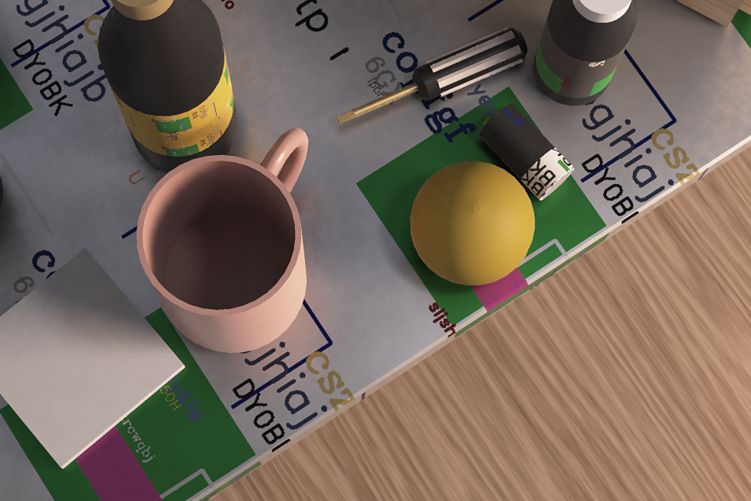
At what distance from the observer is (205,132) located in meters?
0.95

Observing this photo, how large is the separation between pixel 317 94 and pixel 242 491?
36.08 inches

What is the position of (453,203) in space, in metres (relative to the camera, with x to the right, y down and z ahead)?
(0.040, -0.024, 0.944)

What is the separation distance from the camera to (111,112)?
1.02 metres

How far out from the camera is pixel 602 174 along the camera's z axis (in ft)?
3.33

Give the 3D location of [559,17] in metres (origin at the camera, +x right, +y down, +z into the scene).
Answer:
(0.094, -0.119, 0.930)

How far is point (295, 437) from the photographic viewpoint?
0.98 meters

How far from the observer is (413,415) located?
6.197 feet

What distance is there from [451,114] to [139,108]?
204mm

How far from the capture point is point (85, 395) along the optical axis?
3.200ft

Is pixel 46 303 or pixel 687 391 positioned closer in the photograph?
pixel 46 303

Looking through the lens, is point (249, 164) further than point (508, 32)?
No

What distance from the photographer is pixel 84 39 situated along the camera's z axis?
1.03m

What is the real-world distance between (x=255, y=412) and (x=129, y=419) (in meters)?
0.07

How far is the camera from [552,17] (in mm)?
937

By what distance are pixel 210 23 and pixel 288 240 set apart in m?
0.17

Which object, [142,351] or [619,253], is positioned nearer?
[142,351]
